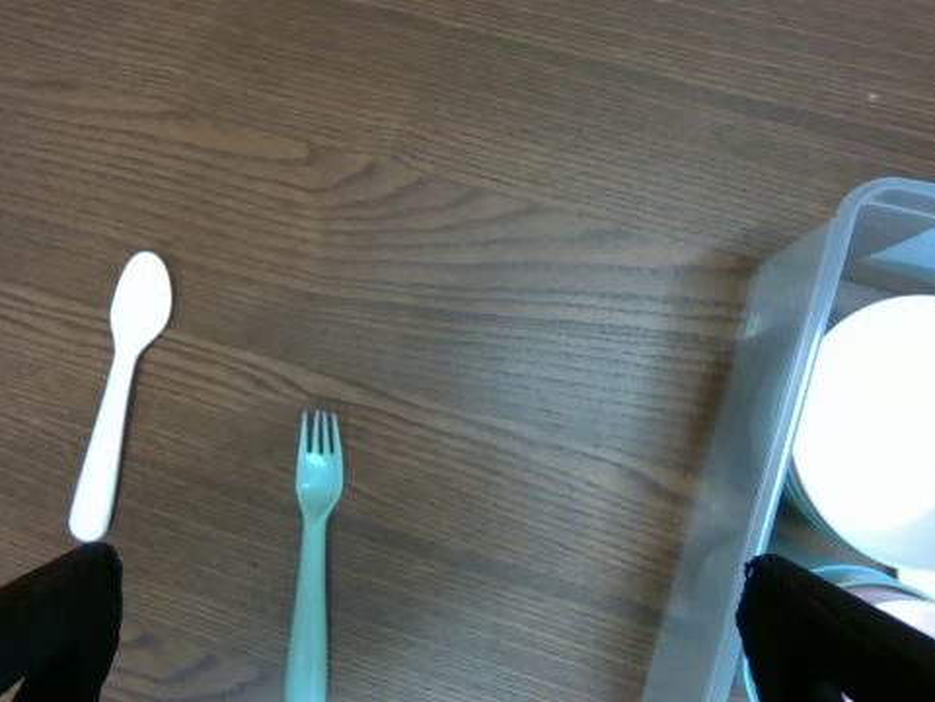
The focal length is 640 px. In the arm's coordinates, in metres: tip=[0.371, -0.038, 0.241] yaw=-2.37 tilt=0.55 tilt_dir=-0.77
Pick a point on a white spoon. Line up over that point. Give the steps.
White spoon: pixel (143, 293)
Spot straight below the gripper: (442, 459)
Offset right in the picture ≈ -0.165 m
Offset up in the picture ≈ 0.088 m
Picture right, in the arm's axes = (cos(yaw), sin(yaw)) = (cos(-2.37), sin(-2.37)) = (-0.717, -0.697)
Picture up, in the arm's axes = (-sin(yaw), cos(yaw)) = (0.697, -0.717)
Move = offset right × picture right + offset up × picture up = -0.165 × (-0.717, -0.697) + 0.088 × (0.697, -0.717) = (0.180, 0.052) m
Target = tip + move = (0.371, -0.038) + (0.180, 0.052) = (0.551, 0.014) m
Length of the move = √(0.180² + 0.052²) = 0.187 m
Lined up already (within 0.02 m)? 0.187 ≥ 0.02, so no
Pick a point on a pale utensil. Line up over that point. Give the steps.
Pale utensil: pixel (320, 459)
Spot straight below the gripper: (442, 459)
Offset right in the picture ≈ -0.064 m
Offset up in the picture ≈ 0.000 m
Picture right, in the arm's axes = (cos(yaw), sin(yaw)) = (cos(-2.37), sin(-2.37)) = (-0.717, -0.697)
Picture up, in the arm's axes = (-sin(yaw), cos(yaw)) = (0.697, -0.717)
Move = offset right × picture right + offset up × picture up = -0.064 × (-0.717, -0.697) + 0.000 × (0.697, -0.717) = (0.046, 0.045) m
Target = tip + move = (0.371, -0.038) + (0.046, 0.045) = (0.417, 0.007) m
Length of the move = √(0.046² + 0.045²) = 0.064 m
Lined up already (within 0.02 m)? 0.064 ≥ 0.02, so no
